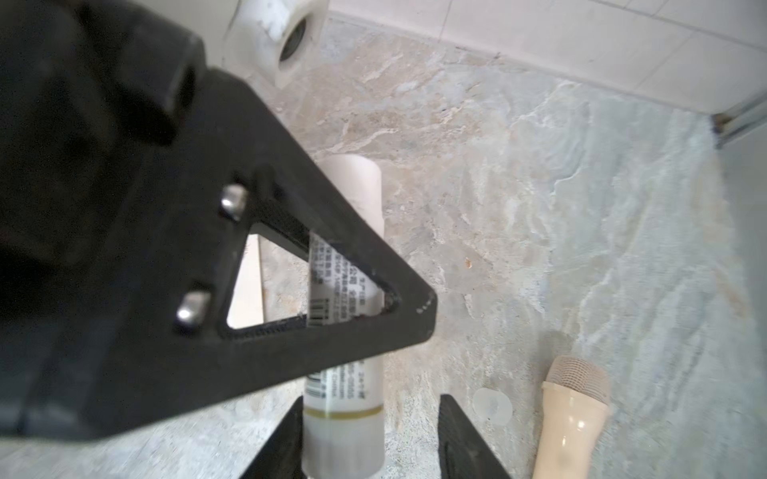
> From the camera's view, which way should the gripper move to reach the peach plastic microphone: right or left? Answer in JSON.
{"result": "right"}
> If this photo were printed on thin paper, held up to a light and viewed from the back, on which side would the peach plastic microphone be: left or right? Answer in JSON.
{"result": "left"}
